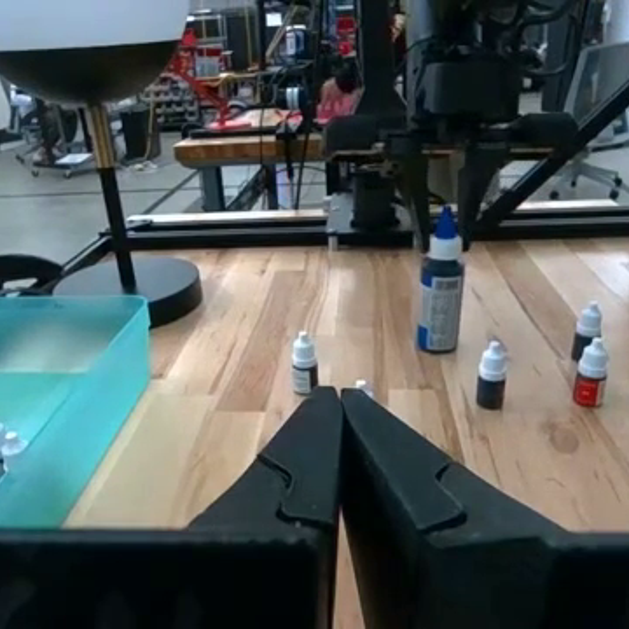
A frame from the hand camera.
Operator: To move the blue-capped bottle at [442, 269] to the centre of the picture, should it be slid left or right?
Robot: left
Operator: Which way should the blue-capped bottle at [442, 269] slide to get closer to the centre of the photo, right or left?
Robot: left
